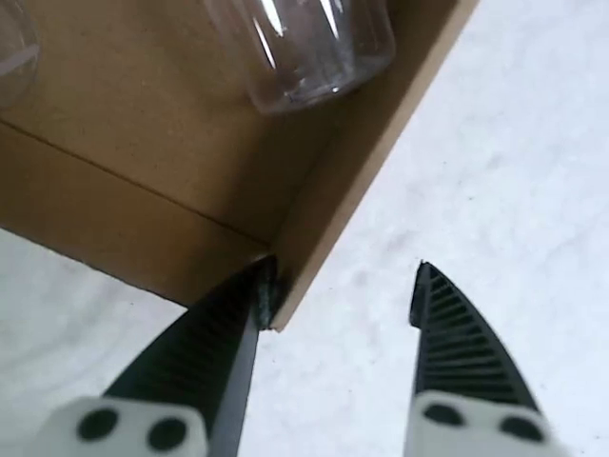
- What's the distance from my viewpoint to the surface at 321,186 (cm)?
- 14.3 cm
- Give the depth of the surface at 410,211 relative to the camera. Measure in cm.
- 16.7 cm
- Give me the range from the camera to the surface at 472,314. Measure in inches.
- 4.2 in
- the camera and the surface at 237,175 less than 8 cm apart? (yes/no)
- no
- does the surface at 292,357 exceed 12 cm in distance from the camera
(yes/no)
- yes
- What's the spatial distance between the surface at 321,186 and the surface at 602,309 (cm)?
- 13.9 cm
